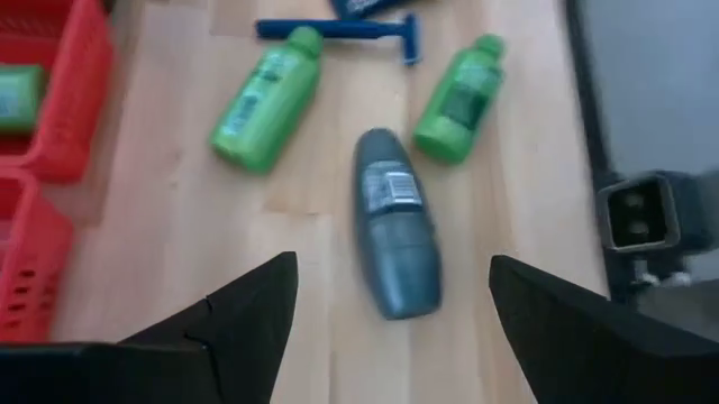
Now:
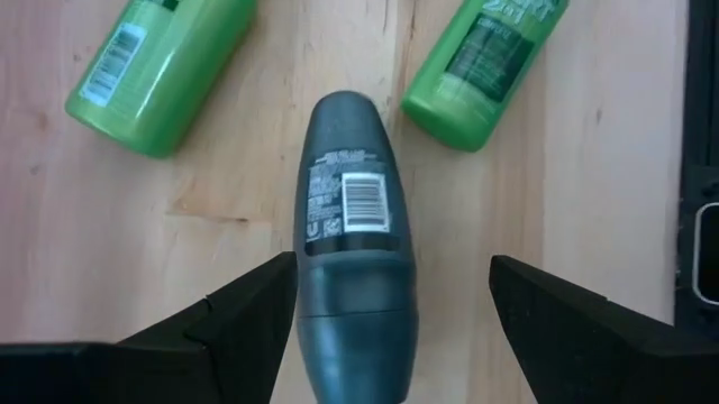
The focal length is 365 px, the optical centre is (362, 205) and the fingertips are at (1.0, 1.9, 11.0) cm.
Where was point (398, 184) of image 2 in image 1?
[417, 180]
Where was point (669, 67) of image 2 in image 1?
[568, 113]
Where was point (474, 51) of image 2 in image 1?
[454, 101]
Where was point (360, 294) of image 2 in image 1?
[406, 237]
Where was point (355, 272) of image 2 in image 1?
[402, 223]
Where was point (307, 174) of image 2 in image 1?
[362, 175]
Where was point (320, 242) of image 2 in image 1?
[379, 210]
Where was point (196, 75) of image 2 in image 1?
[287, 120]
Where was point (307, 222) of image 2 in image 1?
[367, 201]
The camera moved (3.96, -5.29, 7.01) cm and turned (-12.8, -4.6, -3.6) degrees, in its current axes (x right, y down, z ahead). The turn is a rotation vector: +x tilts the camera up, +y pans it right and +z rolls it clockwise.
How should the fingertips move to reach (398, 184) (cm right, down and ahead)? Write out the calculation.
Same point in image 1: (417, 180)
Lens distortion: small
Corrected for the turn = (417, 180) rotated by (12.8, 4.6, 3.6) degrees = (455, 99)
Disparity in y = 99 - 184 = -85 px
Pixels from centre = 99 - 205 = -106 px
Depth = (focal length × move down - pixels from centre × move ahead) / disparity = (365 × (-5.29) - (-106) × 7.01) / (-85) = (-1930.85 - (-743.06)) / (-85) = -1187.79 / (-85) = 14.0 cm
Right of the camera = (x - centre x) × depth / focal length = (398 - 362) × 14.0 / 365 = 1.4 cm
Down from the camera = (y - centre y) × depth / focal length = (184 - 205) × 14.0 / 365 = -0.8 cm
Offset = (right, down, depth) - fingertips = (1.4, -0.8, 14.0) - (1.0, 1.9, 11.0) = (0.4, -2.7, 3.0) cm
Between the fingers? no
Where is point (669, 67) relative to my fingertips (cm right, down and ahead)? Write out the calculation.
Same point in image 1: (568, 113)
Lens distortion: small
Corrected for the turn = (568, 113) rotated by (12.8, 4.6, 3.6) degrees = (638, 28)
Disparity in y = 28 - 67 = -39 px
Pixels from centre = 28 - 205 = -177 px
Depth = (focal length × move down - pixels from centre × move ahead) / disparity = (365 × (-5.29) - (-177) × 7.01) / (-39) = (-1930.85 - (-1240.77)) / (-39) = -690.08 / (-39) = 17.7 cm
Right of the camera ≈ 15.1 cm
Down from the camera ≈ -6.8 cm
Offset = (right, down, depth) - fingertips = (15.1, -6.8, 17.7) - (1.0, 1.9, 11.0) = (14.1, -8.7, 6.7) cm
Between the fingers? no
